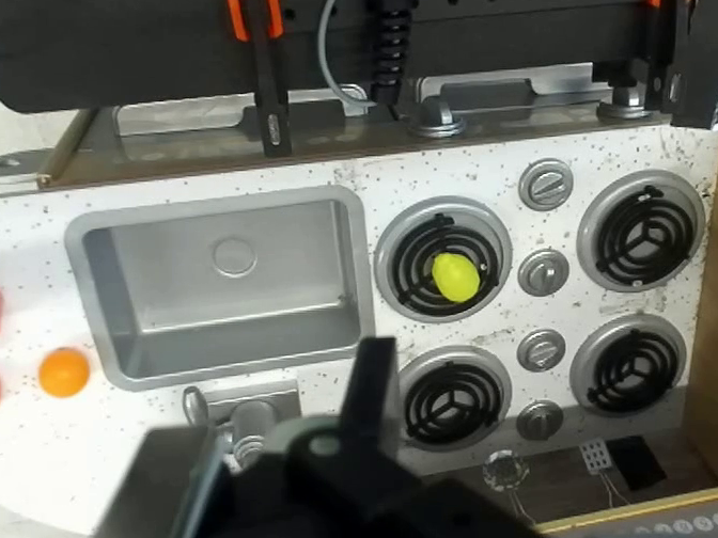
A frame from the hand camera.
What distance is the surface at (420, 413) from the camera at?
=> 0.823 m
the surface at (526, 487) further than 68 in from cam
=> no
